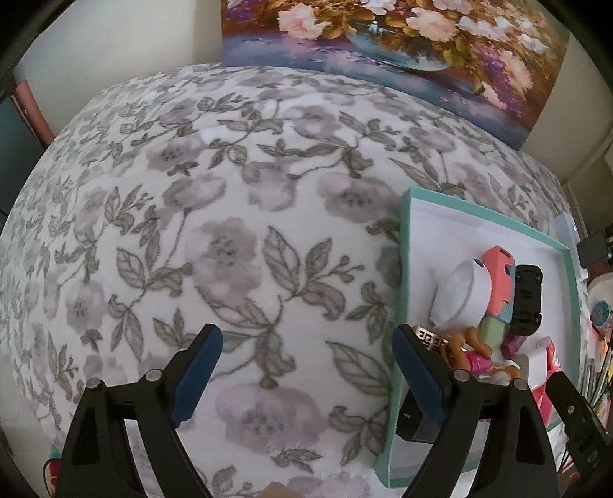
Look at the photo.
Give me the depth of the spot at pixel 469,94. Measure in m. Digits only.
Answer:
0.239
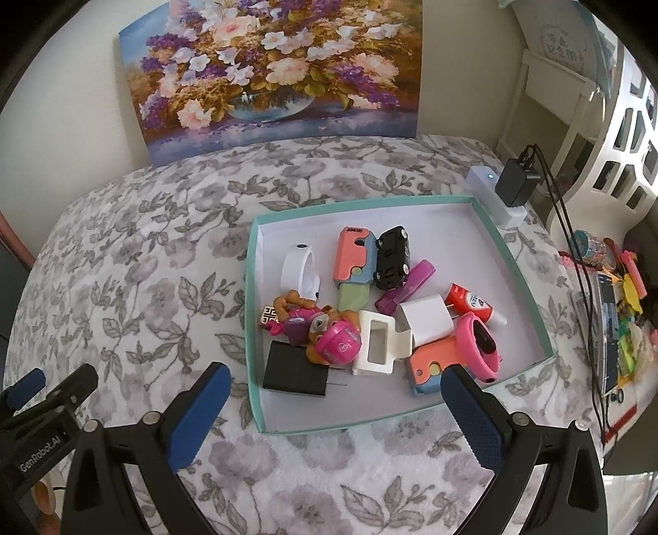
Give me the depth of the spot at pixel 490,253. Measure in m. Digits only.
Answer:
0.276
